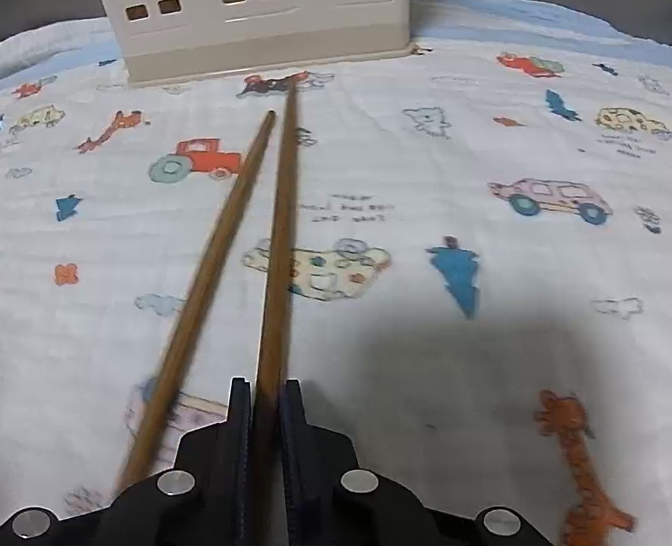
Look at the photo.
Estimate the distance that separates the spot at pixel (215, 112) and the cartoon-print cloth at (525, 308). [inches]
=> 7.2 inches.
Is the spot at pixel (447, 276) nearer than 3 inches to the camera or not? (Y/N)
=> N.
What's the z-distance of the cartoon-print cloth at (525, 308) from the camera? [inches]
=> 5.8 inches.
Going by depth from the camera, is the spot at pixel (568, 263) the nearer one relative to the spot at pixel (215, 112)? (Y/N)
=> Y.
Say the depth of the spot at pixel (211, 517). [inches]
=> 2.7 inches.
